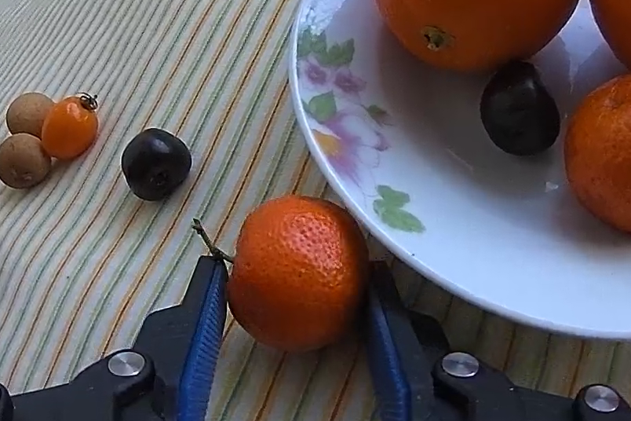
Test: the mandarin width greater than 0.074 m?
=> no
What distance separates the small orange fruit from the camera? [meters]
=> From the viewpoint of this photo, the small orange fruit is 0.195 m away.
Find the distance between the floral plate and the camera. [meters]
=> From where the picture was taken, the floral plate is about 0.106 m away.
i need the depth for the dark plum
[meters]
=> The dark plum sits 0.116 m from the camera.
